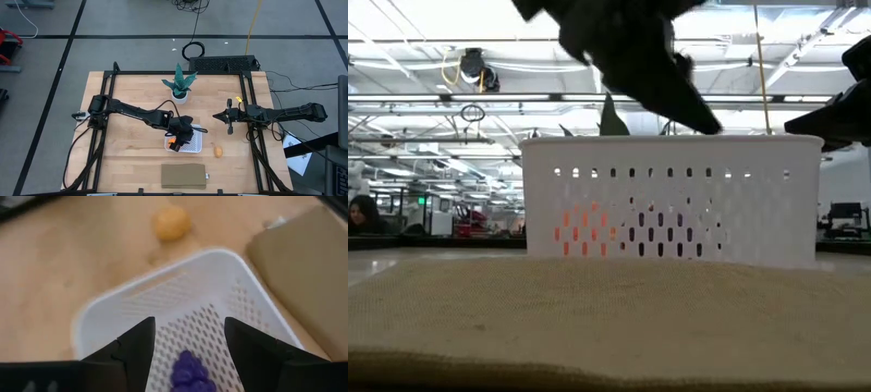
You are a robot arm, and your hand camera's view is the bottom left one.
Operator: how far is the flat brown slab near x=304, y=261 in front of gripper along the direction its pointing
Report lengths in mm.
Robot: 98 mm
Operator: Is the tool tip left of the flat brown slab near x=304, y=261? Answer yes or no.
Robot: yes
